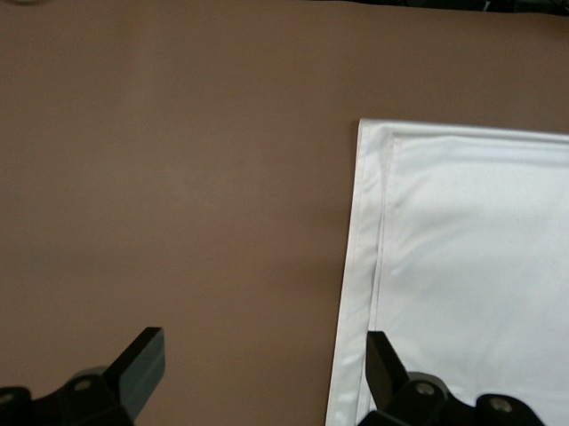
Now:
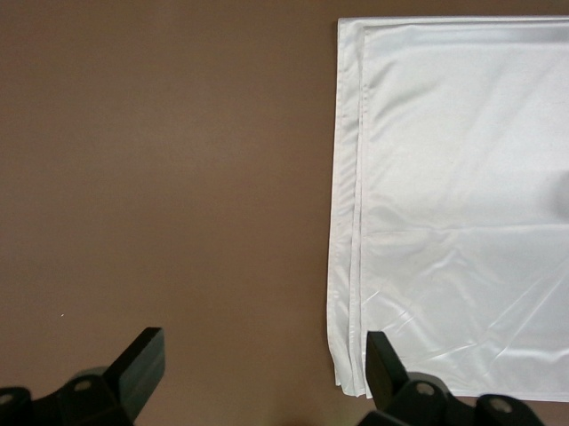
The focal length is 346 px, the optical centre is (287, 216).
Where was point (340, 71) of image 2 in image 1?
[359, 183]
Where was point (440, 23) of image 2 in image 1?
[487, 136]
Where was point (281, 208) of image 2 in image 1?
[268, 348]
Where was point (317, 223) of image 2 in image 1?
[315, 371]
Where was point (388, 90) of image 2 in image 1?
[418, 211]
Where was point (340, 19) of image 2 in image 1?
[362, 121]
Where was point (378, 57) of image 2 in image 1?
[407, 170]
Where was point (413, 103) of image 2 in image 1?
[449, 230]
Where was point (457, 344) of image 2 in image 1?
out of view
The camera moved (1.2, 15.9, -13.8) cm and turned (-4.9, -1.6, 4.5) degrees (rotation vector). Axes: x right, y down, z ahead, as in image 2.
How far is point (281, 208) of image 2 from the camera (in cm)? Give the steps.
Same point in image 1: (268, 348)
Lens distortion: small
With the camera's turn undone = (268, 348) rotated by (4.9, 1.6, -4.5) degrees = (287, 316)
Disparity in y = 316 - 208 = 108 px
Pixels from centre = 316 - 216 = 100 px
Depth = (focal length * move down - pixels from centre * move ahead) / disparity = (346 * 15.9 - 100 * (-13.8)) / 108 = (5501.4 - (-1380)) / 108 = 6881.4 / 108 = 63.7 cm
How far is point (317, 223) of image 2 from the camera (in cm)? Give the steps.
Same point in image 1: (315, 371)
Lens distortion: small
With the camera's turn undone = (315, 371) rotated by (4.9, 1.6, -4.5) degrees = (334, 334)
Disparity in y = 334 - 223 = 111 px
Pixels from centre = 334 - 216 = 118 px
Depth = (focal length * move down - pixels from centre * move ahead) / disparity = (346 * 15.9 - 118 * (-13.8)) / 111 = (5501.4 - (-1628.4)) / 111 = 7129.8 / 111 = 64.2 cm
